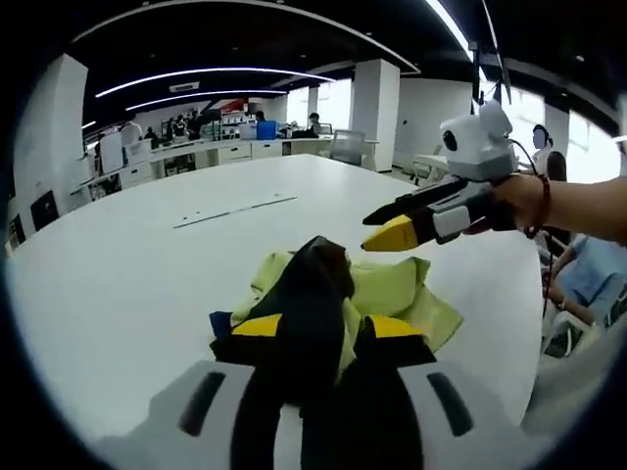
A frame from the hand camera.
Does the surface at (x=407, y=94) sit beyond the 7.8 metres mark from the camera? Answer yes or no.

No.

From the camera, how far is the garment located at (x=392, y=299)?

0.17 metres.

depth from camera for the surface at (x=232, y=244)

0.30 metres.

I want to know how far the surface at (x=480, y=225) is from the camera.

0.18 metres.

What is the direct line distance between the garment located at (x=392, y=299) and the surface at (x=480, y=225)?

0.13 metres.

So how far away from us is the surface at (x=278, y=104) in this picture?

5.99 metres.

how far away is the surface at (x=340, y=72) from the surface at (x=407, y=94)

1.97 metres.

